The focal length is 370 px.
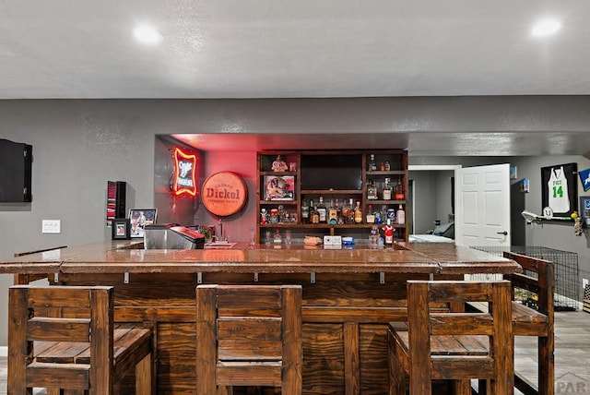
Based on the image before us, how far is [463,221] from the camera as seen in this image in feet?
19.2

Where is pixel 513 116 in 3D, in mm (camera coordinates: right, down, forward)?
(1971, -726, 3375)

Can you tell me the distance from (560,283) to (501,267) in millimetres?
4142

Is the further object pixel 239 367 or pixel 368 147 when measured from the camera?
pixel 368 147

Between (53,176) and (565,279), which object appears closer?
(53,176)

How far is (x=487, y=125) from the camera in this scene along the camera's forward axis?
3381mm

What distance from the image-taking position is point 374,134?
348cm

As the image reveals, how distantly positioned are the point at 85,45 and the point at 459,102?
2.99 meters

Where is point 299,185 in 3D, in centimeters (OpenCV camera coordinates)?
(5, -14, 443)

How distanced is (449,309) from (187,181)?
10.1 ft

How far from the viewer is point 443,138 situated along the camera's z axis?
3684mm

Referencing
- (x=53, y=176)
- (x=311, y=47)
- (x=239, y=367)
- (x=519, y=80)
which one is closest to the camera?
(x=239, y=367)

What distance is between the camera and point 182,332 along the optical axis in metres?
2.10

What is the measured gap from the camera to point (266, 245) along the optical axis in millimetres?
4379

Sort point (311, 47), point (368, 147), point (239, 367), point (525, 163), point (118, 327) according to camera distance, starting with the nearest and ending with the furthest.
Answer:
1. point (239, 367)
2. point (118, 327)
3. point (311, 47)
4. point (368, 147)
5. point (525, 163)

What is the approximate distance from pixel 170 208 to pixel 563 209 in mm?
4958

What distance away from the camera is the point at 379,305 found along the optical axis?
2.08 m

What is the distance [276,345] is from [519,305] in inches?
59.5

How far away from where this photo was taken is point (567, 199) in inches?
192

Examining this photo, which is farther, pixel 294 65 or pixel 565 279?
pixel 565 279

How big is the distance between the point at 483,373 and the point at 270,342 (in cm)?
84

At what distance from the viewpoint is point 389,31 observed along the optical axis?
215 cm

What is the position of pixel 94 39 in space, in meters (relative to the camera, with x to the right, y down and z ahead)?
(-1.20, -0.95, 2.25)
